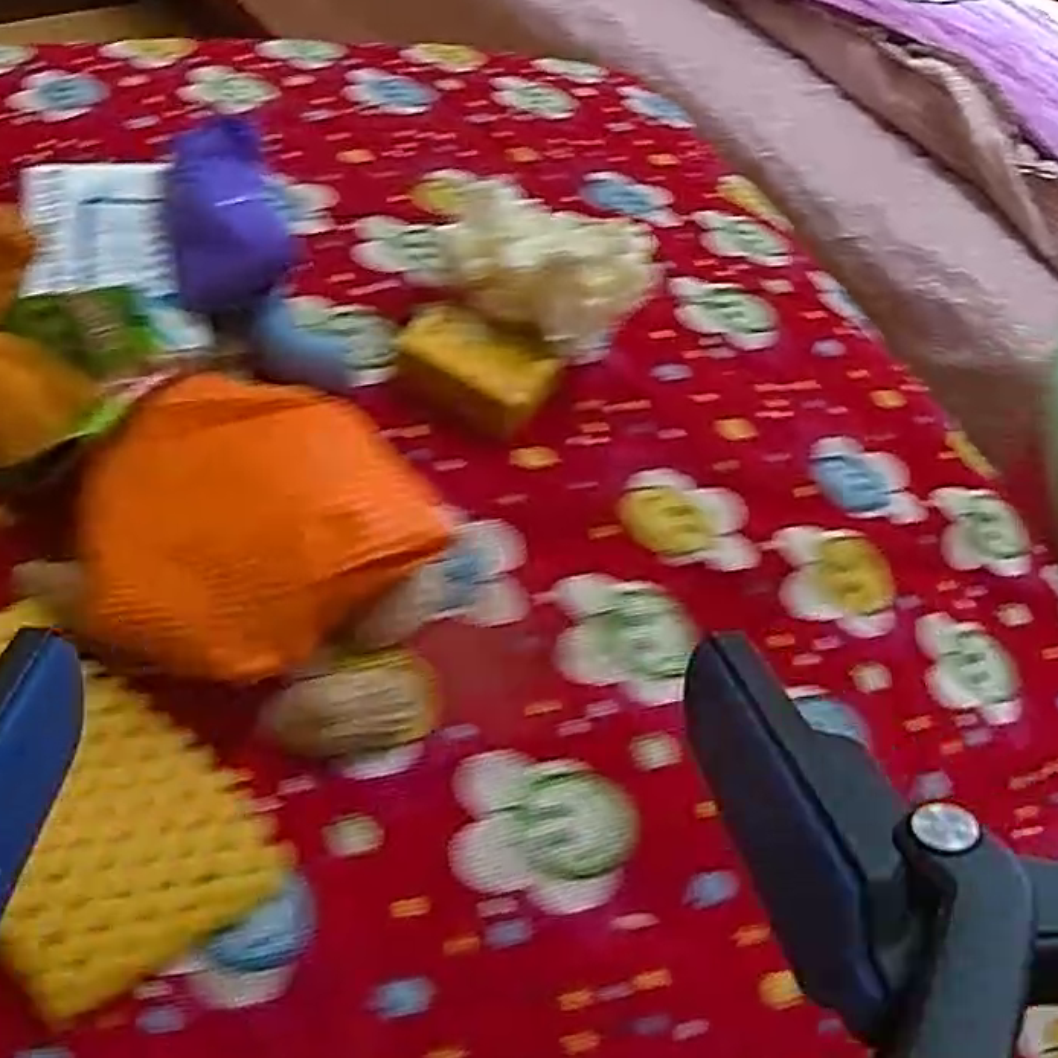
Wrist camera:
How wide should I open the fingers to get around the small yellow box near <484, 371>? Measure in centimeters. Close to 3.0 cm.
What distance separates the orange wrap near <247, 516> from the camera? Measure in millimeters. Approximately 194 mm.
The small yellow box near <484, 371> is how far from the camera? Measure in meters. Roughly 0.266 m.
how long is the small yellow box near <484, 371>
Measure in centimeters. 4.5 cm, roughly.
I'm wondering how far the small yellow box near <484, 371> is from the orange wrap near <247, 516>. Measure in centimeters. Approximately 9.6 cm.
